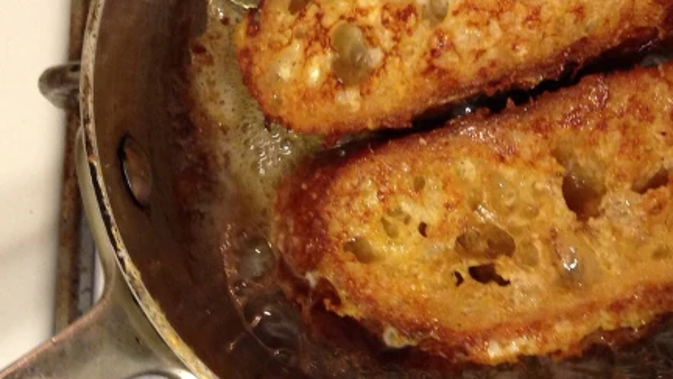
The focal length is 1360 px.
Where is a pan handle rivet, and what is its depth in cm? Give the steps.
Location: (136, 170)
Edge pixels: (126, 134), (145, 209)
Apparent size = √((145 − 126)² + (209 − 134)²) = 77 px
True size ≈ 2.1 cm
Distance = focal length × true size ÷ apparent size = 1360 × 2.1 ÷ 77 = 37.1 cm
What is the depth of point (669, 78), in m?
0.363
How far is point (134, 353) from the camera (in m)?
0.329
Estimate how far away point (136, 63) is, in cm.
37.2
